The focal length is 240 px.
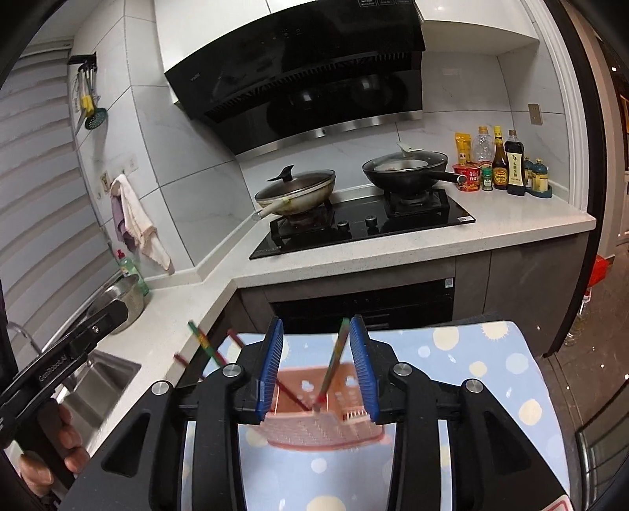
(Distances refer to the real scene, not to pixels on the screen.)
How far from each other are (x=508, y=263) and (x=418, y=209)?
14.10 inches

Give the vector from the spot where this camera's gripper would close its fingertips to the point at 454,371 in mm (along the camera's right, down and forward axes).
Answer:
(233, 145, 205)

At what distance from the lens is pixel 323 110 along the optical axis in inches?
33.46

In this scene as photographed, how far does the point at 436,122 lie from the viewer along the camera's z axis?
2.861ft

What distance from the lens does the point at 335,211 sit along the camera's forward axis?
1003 mm

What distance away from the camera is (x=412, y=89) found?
0.719m

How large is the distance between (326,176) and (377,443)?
80.1 centimetres

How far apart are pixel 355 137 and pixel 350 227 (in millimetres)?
488

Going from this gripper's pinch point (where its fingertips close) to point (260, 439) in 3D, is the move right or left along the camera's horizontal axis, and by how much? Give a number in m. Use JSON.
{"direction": "left", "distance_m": 0.092}

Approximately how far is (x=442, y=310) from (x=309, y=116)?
893 millimetres

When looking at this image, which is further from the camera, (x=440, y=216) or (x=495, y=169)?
(x=495, y=169)

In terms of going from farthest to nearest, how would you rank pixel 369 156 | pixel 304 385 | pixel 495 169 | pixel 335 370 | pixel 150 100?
pixel 369 156
pixel 495 169
pixel 150 100
pixel 304 385
pixel 335 370

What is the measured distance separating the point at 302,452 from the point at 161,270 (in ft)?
2.636

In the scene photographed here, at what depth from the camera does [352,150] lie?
1021 mm

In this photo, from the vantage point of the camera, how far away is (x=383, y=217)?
813 millimetres

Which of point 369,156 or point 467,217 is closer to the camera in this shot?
point 467,217

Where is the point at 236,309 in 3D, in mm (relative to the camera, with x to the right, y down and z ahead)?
(-256, 143, 743)

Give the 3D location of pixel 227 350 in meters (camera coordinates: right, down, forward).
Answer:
(-0.211, 0.205, 0.525)

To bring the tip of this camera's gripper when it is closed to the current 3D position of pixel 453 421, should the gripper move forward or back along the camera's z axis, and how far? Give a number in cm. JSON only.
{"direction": "back", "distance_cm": 7.0}

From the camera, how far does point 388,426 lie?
0.967ft

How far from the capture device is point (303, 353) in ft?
1.488

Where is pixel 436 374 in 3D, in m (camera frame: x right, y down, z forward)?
(0.202, 0.185, 0.345)

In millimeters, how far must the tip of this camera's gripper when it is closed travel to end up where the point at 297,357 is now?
356

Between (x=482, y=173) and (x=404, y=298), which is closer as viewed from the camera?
(x=404, y=298)

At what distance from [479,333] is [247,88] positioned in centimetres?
97.0

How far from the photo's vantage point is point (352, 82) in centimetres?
73.3

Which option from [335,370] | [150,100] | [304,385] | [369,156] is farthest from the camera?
[369,156]
